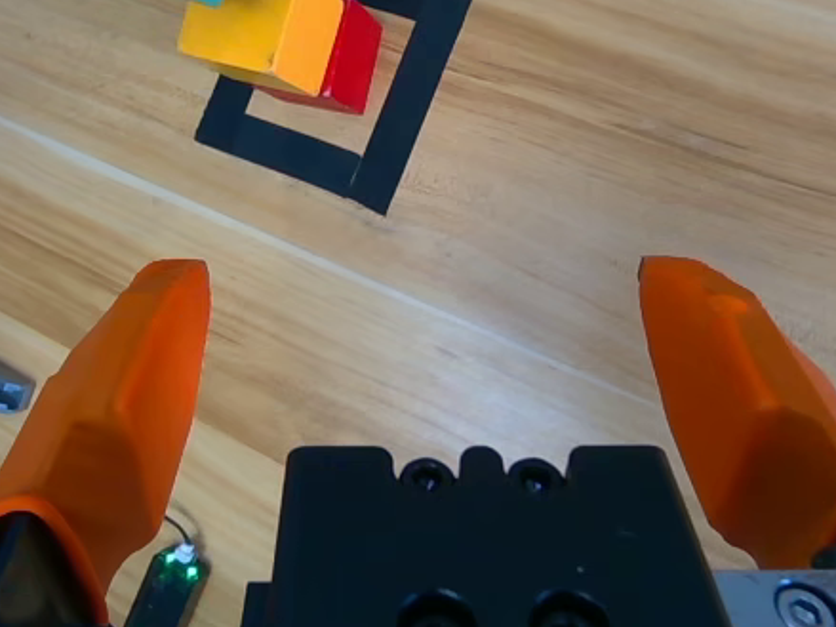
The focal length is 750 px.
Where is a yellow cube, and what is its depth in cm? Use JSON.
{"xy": [271, 37], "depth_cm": 25.2}
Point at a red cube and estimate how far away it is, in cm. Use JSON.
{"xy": [355, 50], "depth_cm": 30.0}
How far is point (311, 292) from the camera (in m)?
0.33
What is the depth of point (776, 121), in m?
0.28
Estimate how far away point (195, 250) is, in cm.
34.7
